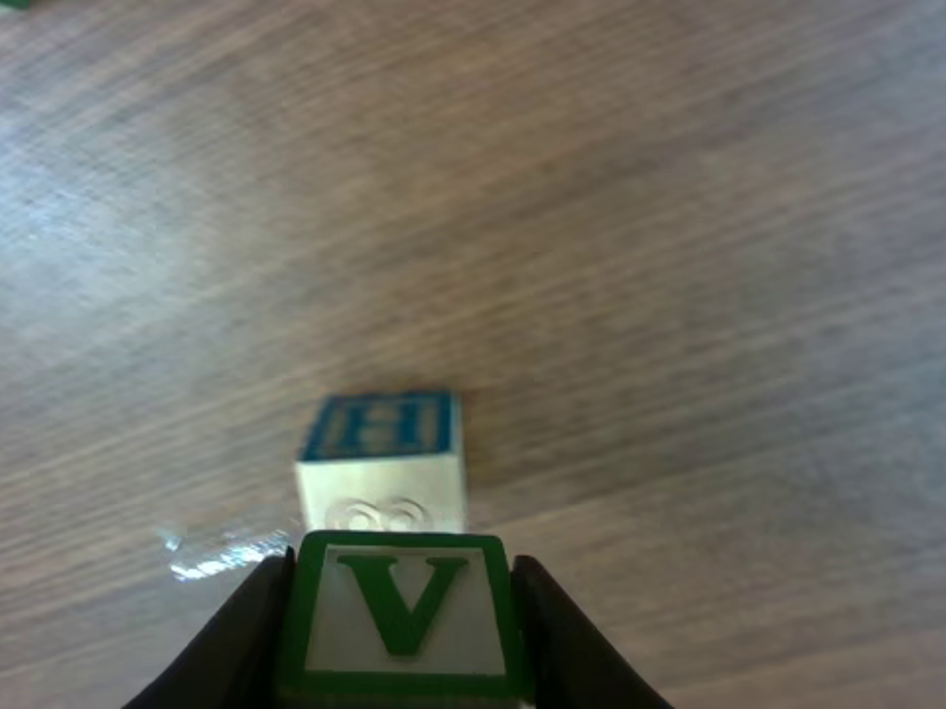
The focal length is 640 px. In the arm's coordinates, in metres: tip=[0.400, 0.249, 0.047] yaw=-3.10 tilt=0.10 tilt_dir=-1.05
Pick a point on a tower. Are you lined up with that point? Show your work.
Tower: at (379, 455)
Going straight down, the gripper lands at: (408, 498)
Error right in the picture ≈ -0.006 m
Error up in the picture ≈ 0.007 m
Picture right, in the arm's axes = (cos(yaw), sin(yaw)) = (cos(-3.10), sin(-3.10)) = (-0.999, -0.042)
Picture up, in the arm's axes = (-sin(yaw), cos(yaw)) = (0.042, -0.999)
Move = error right * picture right + error up * picture up = -0.006 * (-0.999, -0.042) + 0.007 * (0.042, -0.999) = (0.006, -0.007) m
Goal = tip + move = (0.400, 0.249) + (0.006, -0.007) = (0.406, 0.242) m
Distance to move = sqrt(0.006^2 + (-0.007)^2) = 0.009 m
Lined up (within 0.02 m)? 0.009 < 0.02, so yes
